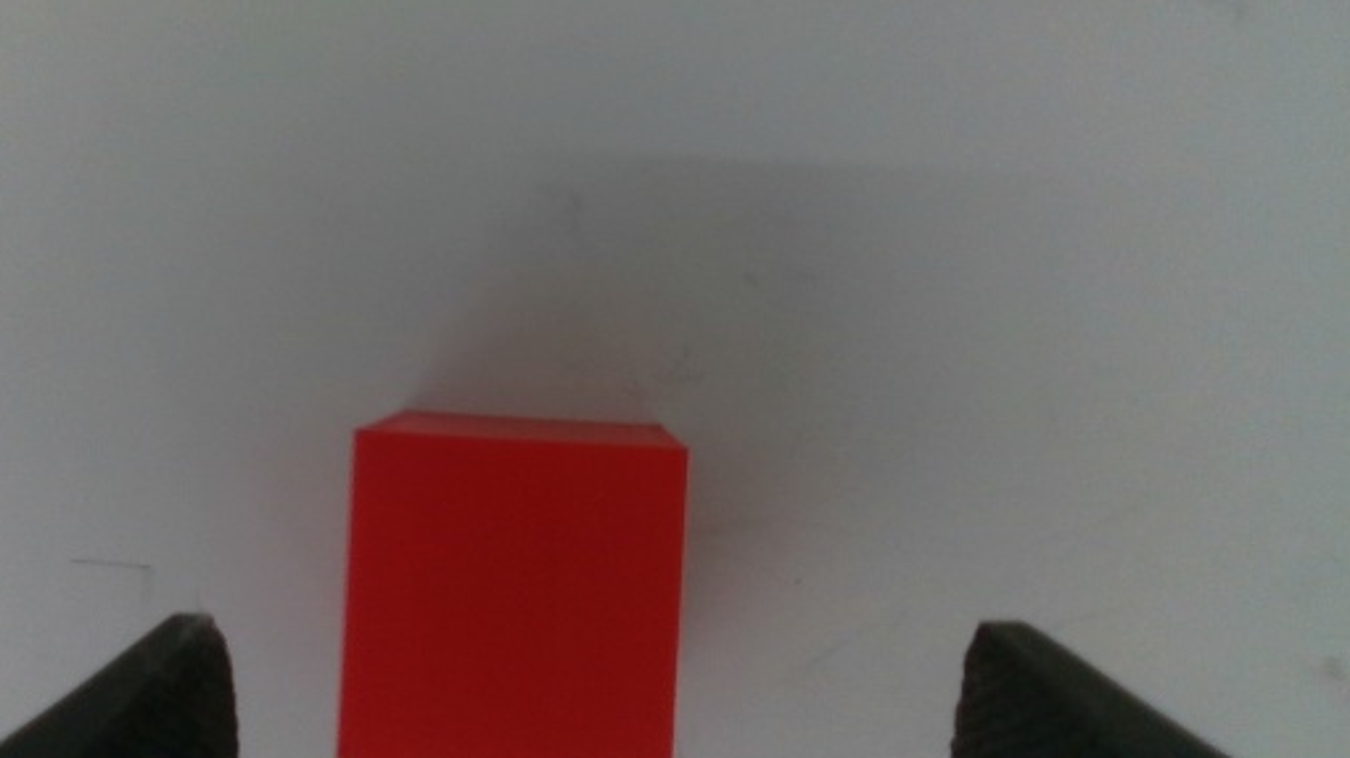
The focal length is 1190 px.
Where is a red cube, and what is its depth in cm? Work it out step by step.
Pixel: (516, 521)
Endpoints: (349, 586), (677, 604)
Size in the image = √((677 - 349)² + (604 - 586)²) = 328 px
Actual size ≈ 4.7 cm
Distance = focal length · actual size / size in the image = 1190 · 4.7 / 328 = 17.1 cm
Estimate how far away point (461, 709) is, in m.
0.172
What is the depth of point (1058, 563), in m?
0.229
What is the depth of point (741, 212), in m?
0.228
